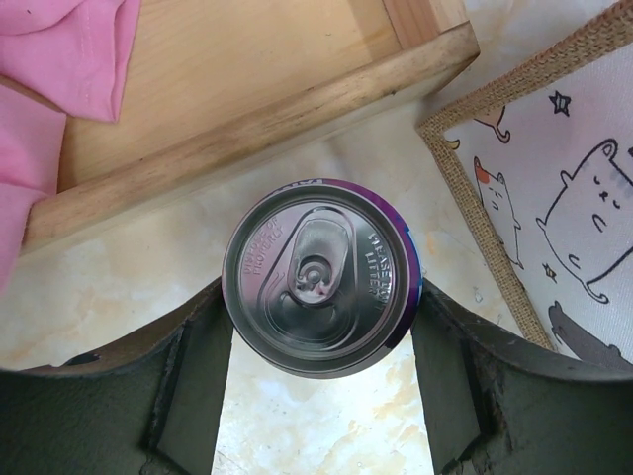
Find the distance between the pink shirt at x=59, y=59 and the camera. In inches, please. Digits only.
8
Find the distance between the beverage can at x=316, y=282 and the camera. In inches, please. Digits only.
5
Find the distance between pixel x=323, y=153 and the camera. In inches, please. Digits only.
9
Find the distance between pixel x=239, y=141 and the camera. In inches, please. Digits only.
7
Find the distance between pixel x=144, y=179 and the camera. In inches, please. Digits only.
7
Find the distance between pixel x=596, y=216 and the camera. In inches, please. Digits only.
5
